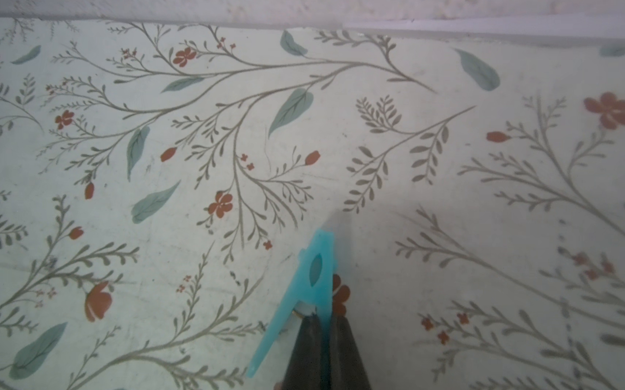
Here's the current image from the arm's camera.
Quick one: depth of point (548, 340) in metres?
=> The camera sees point (548, 340) at a depth of 0.084 metres.
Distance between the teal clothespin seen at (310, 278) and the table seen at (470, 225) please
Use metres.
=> The distance separating the teal clothespin seen at (310, 278) and the table seen at (470, 225) is roughly 0.072 metres.
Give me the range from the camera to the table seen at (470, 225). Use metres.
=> The camera sees the table seen at (470, 225) at a depth of 0.102 metres.
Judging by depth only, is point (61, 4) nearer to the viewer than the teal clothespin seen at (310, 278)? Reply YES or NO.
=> NO
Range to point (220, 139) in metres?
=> Seen from the camera, point (220, 139) lies at a depth of 0.145 metres.
